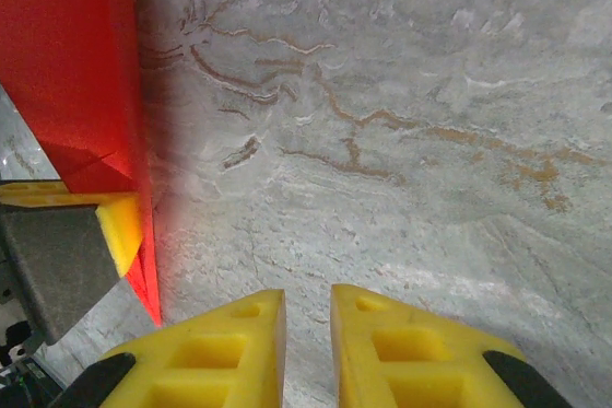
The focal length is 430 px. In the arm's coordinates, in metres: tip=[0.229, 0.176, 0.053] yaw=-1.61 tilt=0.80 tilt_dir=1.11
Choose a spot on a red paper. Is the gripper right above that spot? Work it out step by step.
Red paper: at (51, 36)
Where the gripper would land: (402, 254)
Gap right in the picture ≈ -0.146 m
Gap up in the picture ≈ 0.071 m
Picture right, in the arm's axes = (cos(yaw), sin(yaw)) = (cos(-1.61), sin(-1.61)) = (-0.039, -0.999)
Picture up, in the arm's axes = (-sin(yaw), cos(yaw)) = (0.999, -0.039)
Move = gap right × picture right + gap up × picture up = -0.146 × (-0.039, -0.999) + 0.071 × (0.999, -0.039) = (0.077, 0.143) m
Target = tip + move = (0.229, 0.176) + (0.077, 0.143) = (0.306, 0.319) m
Distance to move = √(0.077² + 0.143²) = 0.162 m
Lined up (within 0.02 m)? 0.162 ≥ 0.02, so no
